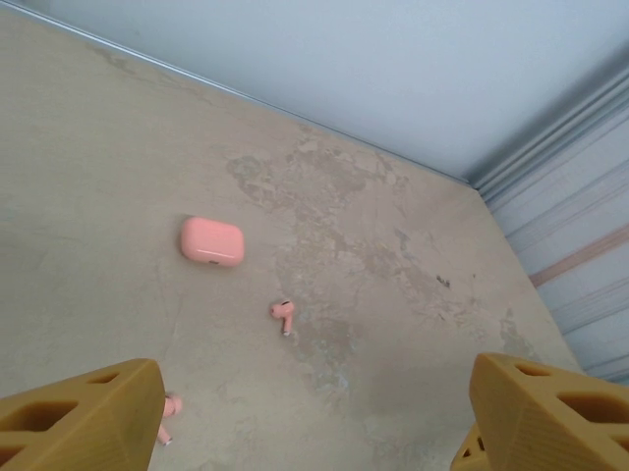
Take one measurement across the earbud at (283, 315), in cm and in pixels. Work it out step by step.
True size ≈ 2.9 cm
Edge pixels: (280, 303), (288, 333)
Apparent size = sqrt((288 - 280)^2 + (333 - 303)^2) = 31 px
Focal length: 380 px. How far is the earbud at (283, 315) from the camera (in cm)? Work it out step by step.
Distance from the camera = focal length * true size / apparent size = 380 * 2.9 / 31 = 35.5 cm
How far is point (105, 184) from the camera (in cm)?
34.4
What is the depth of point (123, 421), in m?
0.075
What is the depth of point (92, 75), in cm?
41.2
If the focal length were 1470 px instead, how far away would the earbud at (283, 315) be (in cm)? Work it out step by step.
Distance from the camera = focal length * true size / apparent size = 1470 * 2.9 / 31 = 137.5 cm
